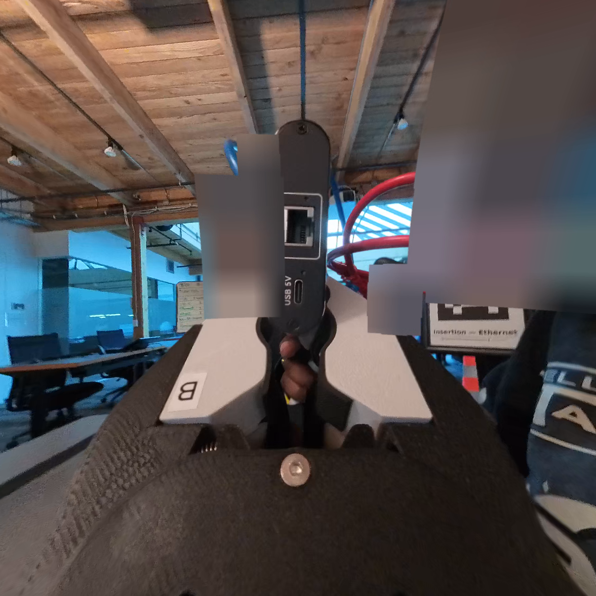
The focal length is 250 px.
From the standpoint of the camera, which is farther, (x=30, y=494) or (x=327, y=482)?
(x=30, y=494)

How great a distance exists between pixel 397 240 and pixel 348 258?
3.2 cm

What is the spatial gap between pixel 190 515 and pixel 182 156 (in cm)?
454.5

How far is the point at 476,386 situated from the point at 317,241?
5.012 ft

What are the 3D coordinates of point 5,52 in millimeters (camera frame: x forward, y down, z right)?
(2191, -2150, -2566)

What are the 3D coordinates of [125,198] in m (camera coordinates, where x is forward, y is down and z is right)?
(4.235, -1.685, -2.925)

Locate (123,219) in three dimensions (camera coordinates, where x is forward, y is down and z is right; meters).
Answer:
(4.532, -1.415, -3.165)

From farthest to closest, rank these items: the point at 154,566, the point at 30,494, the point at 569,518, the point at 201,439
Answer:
the point at 30,494, the point at 569,518, the point at 201,439, the point at 154,566

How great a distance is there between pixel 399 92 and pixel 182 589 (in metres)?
3.91

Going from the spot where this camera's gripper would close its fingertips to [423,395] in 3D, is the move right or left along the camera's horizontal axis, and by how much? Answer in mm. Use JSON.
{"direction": "right", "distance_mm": 35}

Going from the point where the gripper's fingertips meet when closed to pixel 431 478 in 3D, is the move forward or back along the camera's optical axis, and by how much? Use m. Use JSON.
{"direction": "back", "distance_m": 0.096}

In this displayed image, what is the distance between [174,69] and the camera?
8.008 feet

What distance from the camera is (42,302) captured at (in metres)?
4.58

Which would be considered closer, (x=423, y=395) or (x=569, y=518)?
(x=423, y=395)

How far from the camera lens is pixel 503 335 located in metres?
0.59

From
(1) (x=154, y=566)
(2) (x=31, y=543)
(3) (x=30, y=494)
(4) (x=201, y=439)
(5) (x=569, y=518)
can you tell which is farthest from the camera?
(3) (x=30, y=494)

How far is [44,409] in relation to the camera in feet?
6.39

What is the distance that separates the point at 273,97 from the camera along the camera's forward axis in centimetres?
283.2

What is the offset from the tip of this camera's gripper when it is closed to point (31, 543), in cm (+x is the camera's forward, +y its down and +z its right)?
(13.8, 28.6, -29.9)

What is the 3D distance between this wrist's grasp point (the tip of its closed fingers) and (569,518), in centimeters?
24.5

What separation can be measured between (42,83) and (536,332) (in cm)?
417.2

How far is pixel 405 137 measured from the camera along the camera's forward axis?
3.65m

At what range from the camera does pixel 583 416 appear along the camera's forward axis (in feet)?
0.63

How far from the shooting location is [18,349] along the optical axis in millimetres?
2273

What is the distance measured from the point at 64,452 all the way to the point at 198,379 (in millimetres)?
677

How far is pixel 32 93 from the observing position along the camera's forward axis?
101.52 inches

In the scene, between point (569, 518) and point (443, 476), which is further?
point (569, 518)
